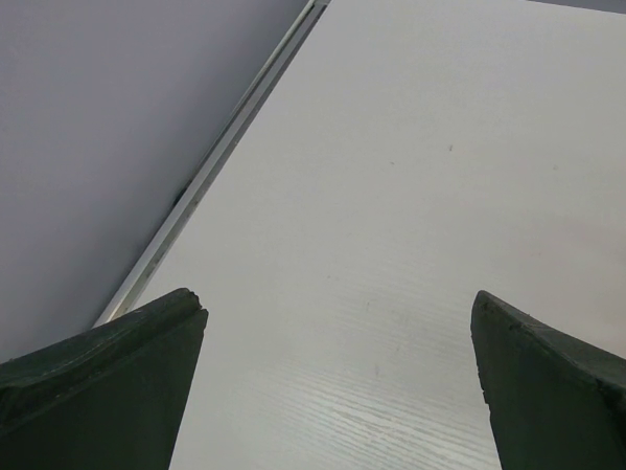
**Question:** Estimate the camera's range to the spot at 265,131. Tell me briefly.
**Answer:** 45.3cm or so.

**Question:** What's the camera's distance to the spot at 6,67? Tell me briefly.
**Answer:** Close to 30.2cm.

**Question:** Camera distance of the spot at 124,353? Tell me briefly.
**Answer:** 10.2cm.

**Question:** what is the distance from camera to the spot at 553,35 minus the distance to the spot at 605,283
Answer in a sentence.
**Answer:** It's 14.9cm deeper.

